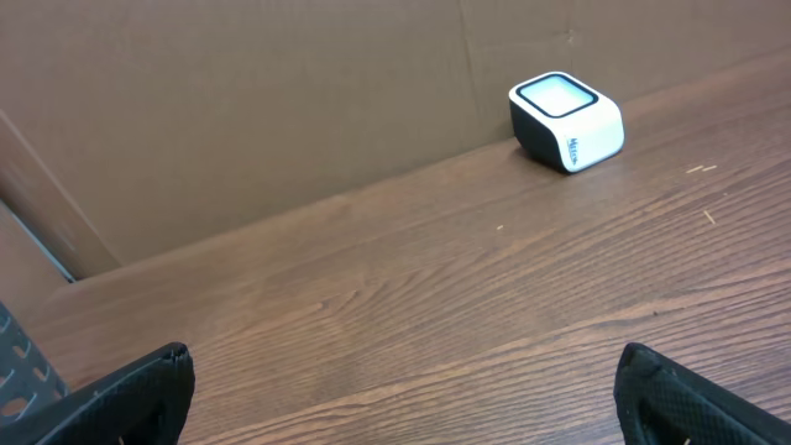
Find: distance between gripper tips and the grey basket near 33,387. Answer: Something like 298 mm.
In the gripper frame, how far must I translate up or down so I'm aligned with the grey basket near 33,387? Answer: It's 138 mm down.
